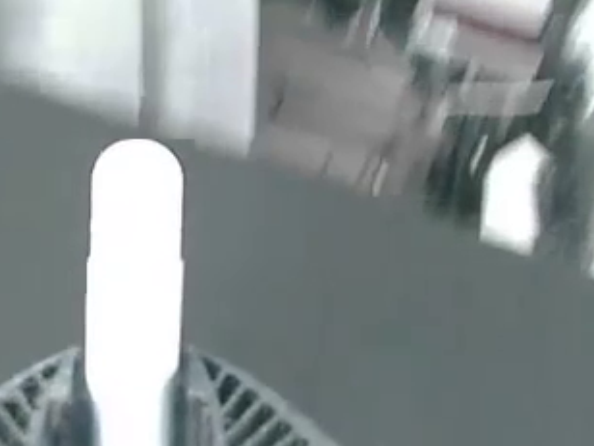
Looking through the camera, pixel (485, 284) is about 461 millimetres away.
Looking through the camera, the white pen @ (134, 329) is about 117 millimetres away.
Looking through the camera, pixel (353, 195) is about 478 millimetres away.
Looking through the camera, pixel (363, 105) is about 1421 millimetres away.
